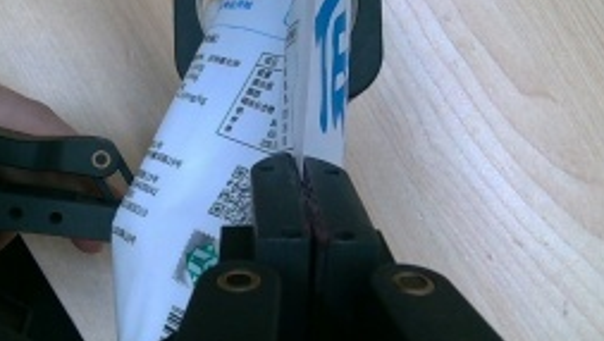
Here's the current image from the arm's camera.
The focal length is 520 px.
> Depth check: is the surface at (x=318, y=60) in front of the surface at (x=566, y=311) from the camera's point of view?
yes
> what is distance of the surface at (x=144, y=58) to the camera
In centimetres, please.
approx. 26.2 cm
> How much distance separates the camera from the surface at (x=566, y=75) (centimetres)?
approx. 28.2 cm
